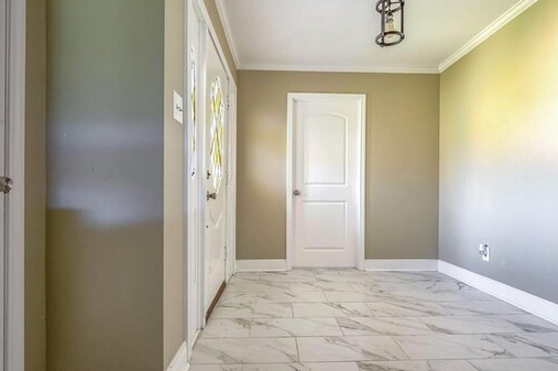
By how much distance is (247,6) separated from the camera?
246 cm

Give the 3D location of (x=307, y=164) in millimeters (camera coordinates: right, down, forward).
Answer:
(340, -238, 3672)

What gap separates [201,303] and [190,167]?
938 millimetres

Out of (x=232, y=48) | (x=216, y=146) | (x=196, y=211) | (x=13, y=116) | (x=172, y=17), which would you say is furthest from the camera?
(x=232, y=48)

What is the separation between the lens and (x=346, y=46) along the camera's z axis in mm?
3101

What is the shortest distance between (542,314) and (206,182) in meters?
2.54

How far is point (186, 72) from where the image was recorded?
5.01ft

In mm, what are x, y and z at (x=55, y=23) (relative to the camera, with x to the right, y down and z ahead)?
(-857, -619, 1252)

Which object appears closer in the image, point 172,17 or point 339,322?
point 172,17

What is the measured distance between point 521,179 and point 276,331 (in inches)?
86.1

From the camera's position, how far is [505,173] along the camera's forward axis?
2573mm

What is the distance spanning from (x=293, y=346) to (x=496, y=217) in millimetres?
2120

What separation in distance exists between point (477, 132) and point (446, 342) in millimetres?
2074

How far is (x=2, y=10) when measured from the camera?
1.05m

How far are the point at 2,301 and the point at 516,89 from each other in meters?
3.33

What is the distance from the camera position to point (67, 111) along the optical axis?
1.24 meters

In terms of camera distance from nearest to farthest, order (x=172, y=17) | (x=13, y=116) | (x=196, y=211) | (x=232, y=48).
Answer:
(x=13, y=116)
(x=172, y=17)
(x=196, y=211)
(x=232, y=48)

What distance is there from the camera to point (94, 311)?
1.22 meters

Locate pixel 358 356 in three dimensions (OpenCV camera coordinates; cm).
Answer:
(42, 91, 162)

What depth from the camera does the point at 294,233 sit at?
11.9 feet

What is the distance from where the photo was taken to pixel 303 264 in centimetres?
361

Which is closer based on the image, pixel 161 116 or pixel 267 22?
pixel 161 116

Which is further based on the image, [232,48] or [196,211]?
[232,48]
